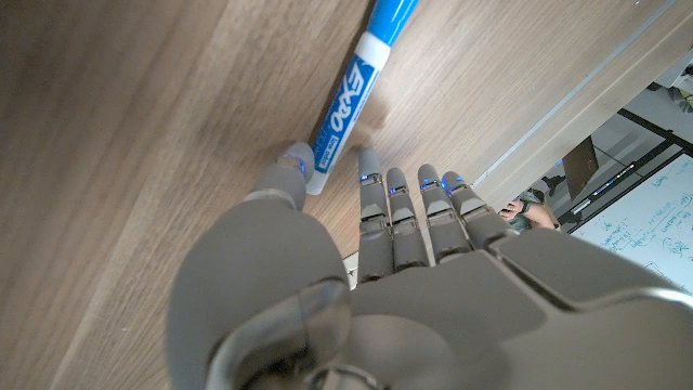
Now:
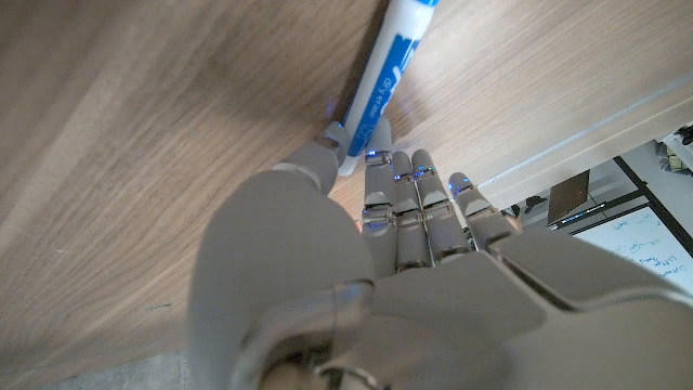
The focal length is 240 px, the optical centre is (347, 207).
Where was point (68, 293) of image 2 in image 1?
[131, 369]
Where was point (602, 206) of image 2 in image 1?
[632, 167]
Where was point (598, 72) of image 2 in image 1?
[535, 61]
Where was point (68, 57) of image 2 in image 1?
[125, 180]
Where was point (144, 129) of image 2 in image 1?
[176, 214]
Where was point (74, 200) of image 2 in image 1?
[132, 282]
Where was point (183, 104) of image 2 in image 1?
[201, 188]
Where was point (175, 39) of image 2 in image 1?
[190, 147]
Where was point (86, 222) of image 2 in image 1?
[141, 299]
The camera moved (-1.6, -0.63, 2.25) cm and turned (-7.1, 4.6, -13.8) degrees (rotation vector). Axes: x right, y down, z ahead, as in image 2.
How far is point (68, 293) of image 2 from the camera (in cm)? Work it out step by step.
Same point in image 1: (131, 369)
Lens distortion: small, but non-square pixels can throw off triangulation
Estimated depth ≈ 19.0 cm
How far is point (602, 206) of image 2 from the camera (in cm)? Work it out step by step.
Same point in image 1: (632, 167)
Lens distortion: small
Without the rotation = (632, 167) rotated by (7.1, -4.6, 13.8) degrees = (597, 203)
Parallax in x = 597 - 602 = -5 px, too small to triangulate
Estimated depth ≈ 168.1 cm
